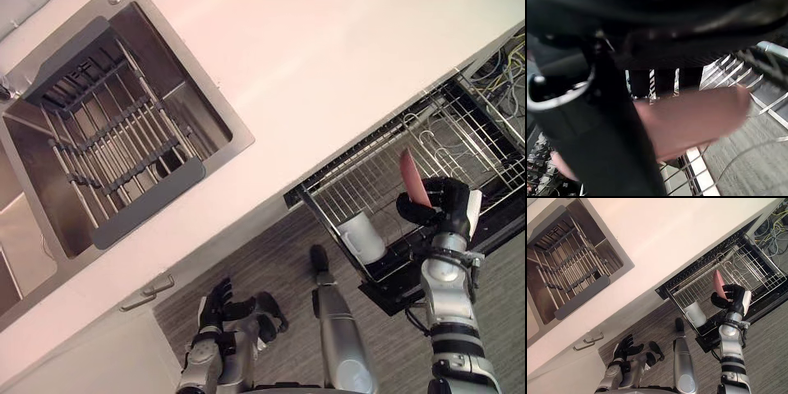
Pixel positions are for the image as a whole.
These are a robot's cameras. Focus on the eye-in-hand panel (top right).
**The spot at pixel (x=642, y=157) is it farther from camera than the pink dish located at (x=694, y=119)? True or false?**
False

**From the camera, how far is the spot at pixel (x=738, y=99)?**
Maybe 8.5 cm.

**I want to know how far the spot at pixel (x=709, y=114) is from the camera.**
I'd say 8.1 cm.

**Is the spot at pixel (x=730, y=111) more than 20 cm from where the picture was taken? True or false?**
False

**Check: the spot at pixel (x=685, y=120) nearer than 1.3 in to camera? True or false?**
False

